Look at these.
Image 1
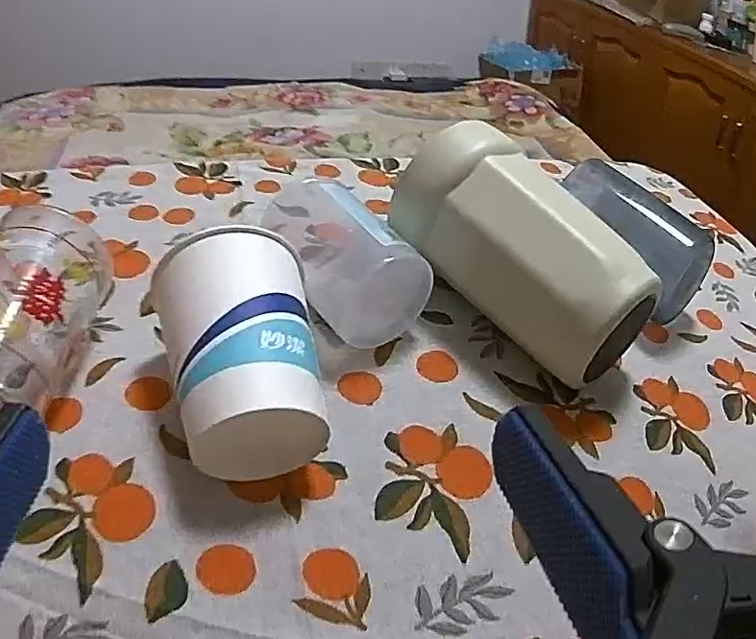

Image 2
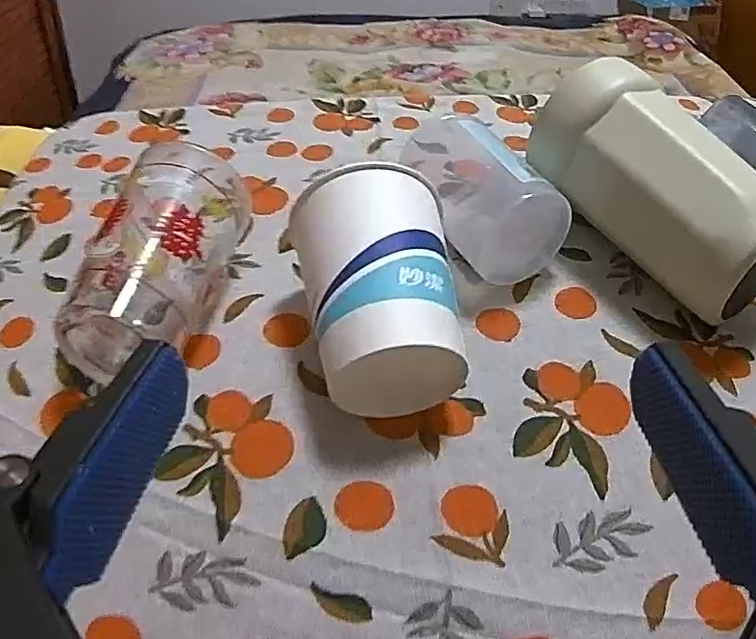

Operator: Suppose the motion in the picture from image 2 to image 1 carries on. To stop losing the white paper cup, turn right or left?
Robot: Left
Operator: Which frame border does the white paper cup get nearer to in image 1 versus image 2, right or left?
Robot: Left
